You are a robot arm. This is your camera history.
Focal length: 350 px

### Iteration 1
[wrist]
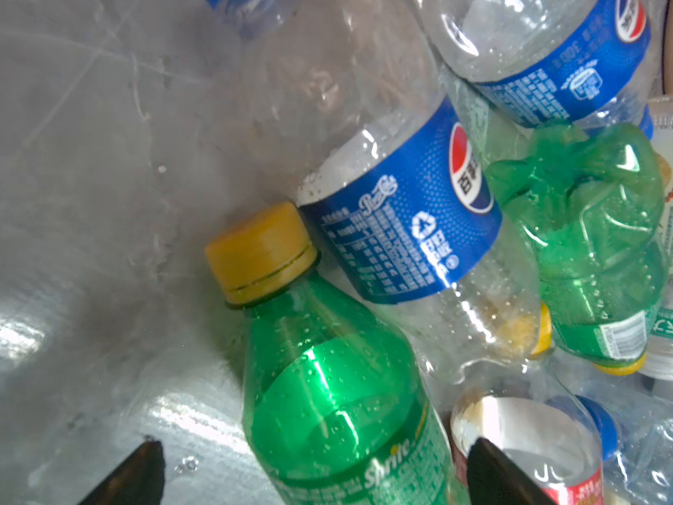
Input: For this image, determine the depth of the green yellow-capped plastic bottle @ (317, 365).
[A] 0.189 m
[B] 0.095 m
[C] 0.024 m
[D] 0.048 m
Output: B
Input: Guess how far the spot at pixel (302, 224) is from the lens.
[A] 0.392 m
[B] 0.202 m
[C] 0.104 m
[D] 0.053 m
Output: C
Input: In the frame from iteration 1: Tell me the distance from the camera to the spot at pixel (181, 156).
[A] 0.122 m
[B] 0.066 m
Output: A

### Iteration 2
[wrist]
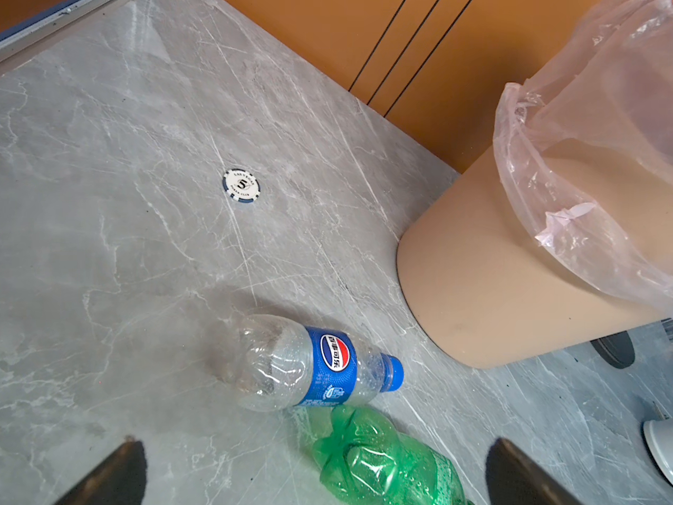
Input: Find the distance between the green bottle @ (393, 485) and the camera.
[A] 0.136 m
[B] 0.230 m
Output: B
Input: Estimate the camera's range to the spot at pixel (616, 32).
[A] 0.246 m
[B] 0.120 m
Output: A
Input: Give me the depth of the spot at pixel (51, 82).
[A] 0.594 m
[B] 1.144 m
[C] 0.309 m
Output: C
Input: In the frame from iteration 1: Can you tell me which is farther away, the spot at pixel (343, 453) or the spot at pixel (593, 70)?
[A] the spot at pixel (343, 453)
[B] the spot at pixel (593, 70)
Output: B

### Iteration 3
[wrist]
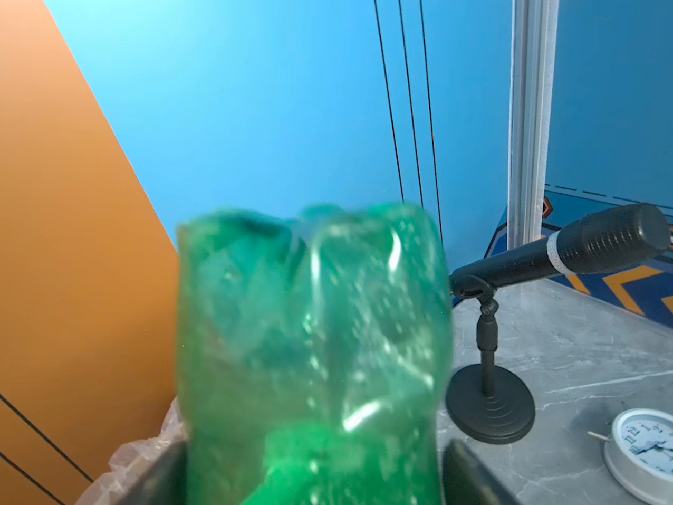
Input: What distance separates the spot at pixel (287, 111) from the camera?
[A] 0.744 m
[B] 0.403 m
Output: B
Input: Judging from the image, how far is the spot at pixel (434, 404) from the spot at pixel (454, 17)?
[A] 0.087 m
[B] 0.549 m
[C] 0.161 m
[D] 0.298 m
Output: B
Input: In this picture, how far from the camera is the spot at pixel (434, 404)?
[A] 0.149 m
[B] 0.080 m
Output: B
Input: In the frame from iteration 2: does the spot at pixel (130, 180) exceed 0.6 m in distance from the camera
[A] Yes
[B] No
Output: B
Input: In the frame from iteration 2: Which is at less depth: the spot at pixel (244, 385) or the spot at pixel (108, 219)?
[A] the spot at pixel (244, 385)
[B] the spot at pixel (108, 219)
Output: A
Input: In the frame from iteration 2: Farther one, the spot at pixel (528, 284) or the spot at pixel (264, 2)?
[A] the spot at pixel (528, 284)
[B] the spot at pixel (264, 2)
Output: B
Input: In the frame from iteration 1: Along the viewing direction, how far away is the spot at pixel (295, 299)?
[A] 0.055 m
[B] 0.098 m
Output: B
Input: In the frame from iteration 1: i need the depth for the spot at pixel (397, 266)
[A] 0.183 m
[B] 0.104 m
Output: B
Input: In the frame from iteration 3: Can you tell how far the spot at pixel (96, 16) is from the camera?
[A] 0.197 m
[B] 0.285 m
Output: B
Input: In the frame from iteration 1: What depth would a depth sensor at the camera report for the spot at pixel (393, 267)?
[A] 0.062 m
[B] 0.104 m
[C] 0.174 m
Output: B
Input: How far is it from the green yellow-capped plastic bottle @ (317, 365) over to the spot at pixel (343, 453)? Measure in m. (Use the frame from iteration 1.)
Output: 0.022 m.
